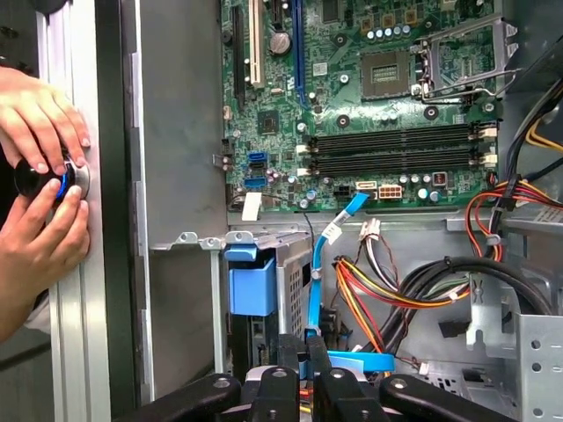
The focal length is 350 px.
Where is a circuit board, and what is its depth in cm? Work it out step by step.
Location: (350, 94)
Edges: (224, 106), (498, 102)
Size in the image = √((498 − 224)² + (106 − 102)²) = 274 px
Real size ≈ 24.3 cm
Distance = focal length × real size ÷ size in the image = 350 × 24.3 ÷ 274 = 31.0 cm
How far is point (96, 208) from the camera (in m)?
0.43
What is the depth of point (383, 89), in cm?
30.6
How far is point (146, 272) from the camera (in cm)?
20.6
